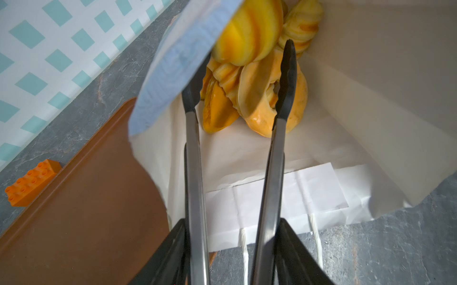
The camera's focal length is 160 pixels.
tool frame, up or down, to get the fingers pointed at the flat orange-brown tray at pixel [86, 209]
down
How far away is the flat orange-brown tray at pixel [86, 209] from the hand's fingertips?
roughly 267 mm
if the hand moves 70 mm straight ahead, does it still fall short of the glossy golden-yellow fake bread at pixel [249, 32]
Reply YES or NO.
YES
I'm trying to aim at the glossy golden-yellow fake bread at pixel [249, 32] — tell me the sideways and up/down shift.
right 16 mm / up 101 mm
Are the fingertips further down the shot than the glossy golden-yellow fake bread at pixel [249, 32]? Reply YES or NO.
YES
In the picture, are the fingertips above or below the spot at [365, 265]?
above
